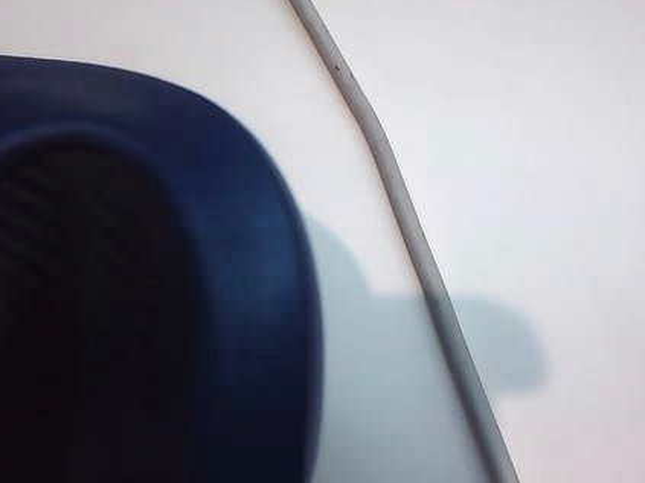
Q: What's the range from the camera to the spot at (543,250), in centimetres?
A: 22.4 centimetres
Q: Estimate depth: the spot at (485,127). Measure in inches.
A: 9.6 inches
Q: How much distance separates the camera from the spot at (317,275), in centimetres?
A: 23.7 centimetres
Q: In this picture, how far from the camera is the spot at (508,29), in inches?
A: 10.0 inches
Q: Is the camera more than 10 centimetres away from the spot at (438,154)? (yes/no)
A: yes
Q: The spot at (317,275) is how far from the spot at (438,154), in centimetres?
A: 6.0 centimetres
